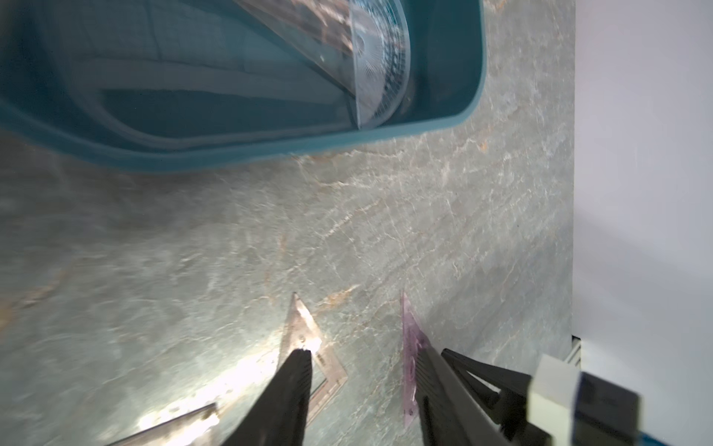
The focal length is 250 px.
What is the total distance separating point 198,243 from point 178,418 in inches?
3.72

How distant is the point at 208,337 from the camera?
0.150 metres

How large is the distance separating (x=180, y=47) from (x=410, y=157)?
6.97 inches

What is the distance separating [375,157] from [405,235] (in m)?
0.073

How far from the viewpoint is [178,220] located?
139 mm

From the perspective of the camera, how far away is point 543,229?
40.8 centimetres

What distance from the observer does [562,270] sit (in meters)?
0.466

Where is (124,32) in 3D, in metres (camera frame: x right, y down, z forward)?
(-0.113, -0.084, 0.120)

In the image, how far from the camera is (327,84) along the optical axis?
18.0 centimetres

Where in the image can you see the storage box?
(231, 154)

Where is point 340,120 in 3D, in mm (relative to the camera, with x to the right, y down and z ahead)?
(-14, -70, 188)

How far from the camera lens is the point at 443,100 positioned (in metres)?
0.196

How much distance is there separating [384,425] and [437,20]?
1.079 ft

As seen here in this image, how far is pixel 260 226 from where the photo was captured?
163 mm

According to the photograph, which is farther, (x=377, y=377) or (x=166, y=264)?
(x=377, y=377)

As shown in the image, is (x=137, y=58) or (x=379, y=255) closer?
(x=137, y=58)

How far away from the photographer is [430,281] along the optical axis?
25.8 cm

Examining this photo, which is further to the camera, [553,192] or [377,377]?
[553,192]
